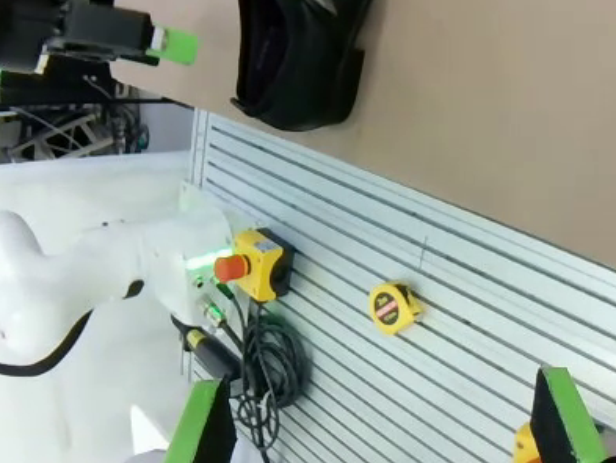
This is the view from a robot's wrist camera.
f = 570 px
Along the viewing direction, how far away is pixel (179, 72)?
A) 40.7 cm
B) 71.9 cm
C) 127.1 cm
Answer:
B)
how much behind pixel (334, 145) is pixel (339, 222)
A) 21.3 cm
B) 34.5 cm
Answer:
A)
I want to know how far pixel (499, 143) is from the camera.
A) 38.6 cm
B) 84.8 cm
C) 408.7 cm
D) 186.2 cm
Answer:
A)
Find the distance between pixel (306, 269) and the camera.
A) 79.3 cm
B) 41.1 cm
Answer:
A)
